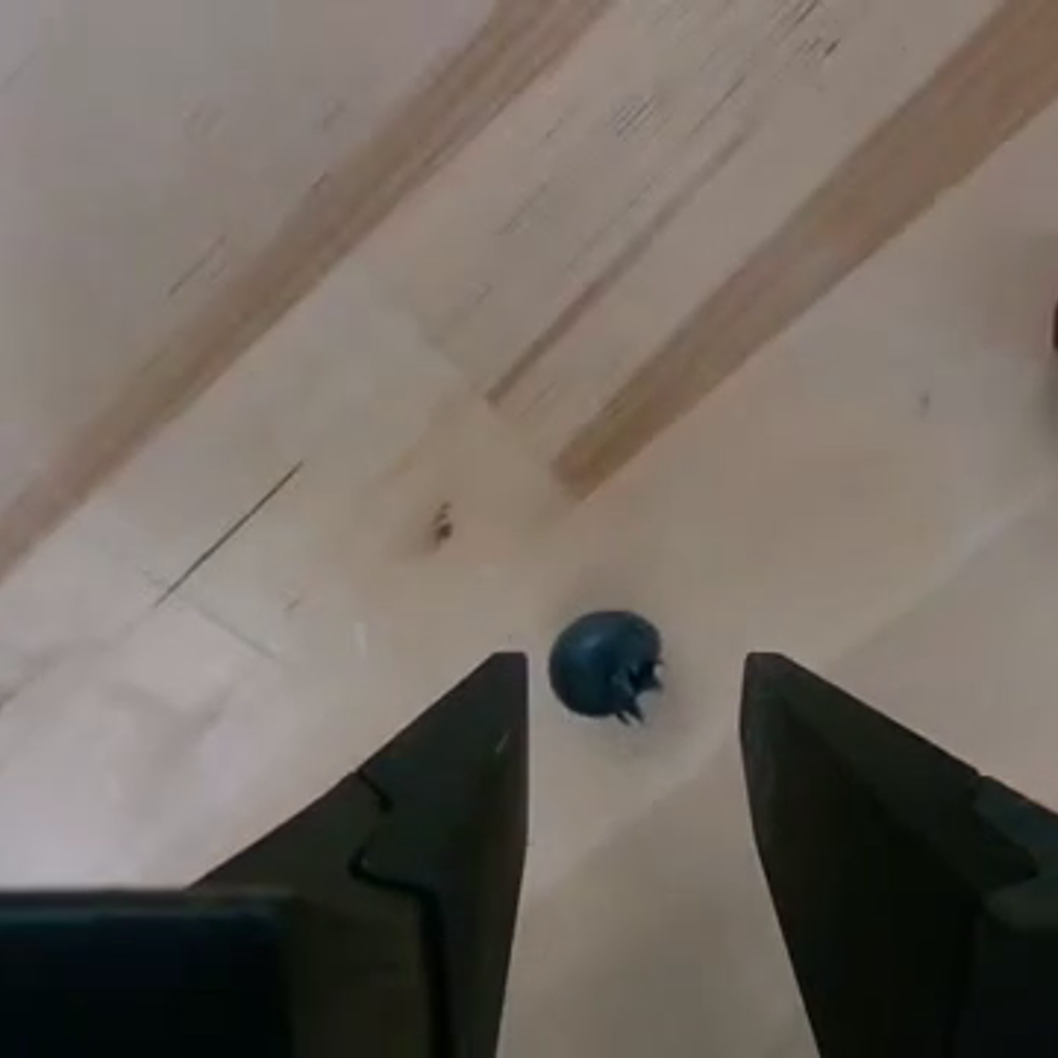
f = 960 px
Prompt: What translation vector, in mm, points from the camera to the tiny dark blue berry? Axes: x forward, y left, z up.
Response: 126, -6, -16

